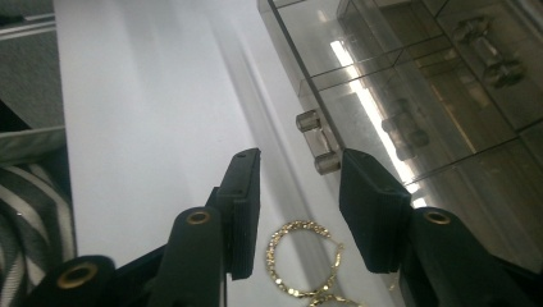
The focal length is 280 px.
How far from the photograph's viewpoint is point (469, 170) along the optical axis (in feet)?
0.51

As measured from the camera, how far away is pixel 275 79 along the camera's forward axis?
21.5 cm

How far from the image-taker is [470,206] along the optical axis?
0.16 m

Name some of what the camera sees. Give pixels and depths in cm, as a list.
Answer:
- drawer handle (319,142): 14.3 cm

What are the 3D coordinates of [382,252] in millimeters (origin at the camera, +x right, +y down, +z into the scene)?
(29, 26, 73)

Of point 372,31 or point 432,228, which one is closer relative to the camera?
point 432,228

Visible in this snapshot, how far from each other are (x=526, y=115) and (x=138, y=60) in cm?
23.8

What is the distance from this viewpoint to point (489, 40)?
125 millimetres

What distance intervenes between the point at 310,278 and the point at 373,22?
178 mm

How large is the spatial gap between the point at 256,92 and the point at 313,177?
0.250 ft

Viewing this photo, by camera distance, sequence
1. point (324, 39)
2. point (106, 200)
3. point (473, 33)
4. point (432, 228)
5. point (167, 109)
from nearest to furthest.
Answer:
point (432, 228) < point (473, 33) < point (106, 200) < point (167, 109) < point (324, 39)

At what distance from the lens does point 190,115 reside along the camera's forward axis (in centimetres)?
19.8

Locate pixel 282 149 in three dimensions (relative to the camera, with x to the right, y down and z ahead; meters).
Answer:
(0.008, -0.003, 0.194)

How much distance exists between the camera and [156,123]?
194mm

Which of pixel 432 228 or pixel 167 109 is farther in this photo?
pixel 167 109

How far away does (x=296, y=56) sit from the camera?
15.1 centimetres

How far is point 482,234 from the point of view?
0.521 ft

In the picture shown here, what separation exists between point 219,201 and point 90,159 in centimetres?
15.1
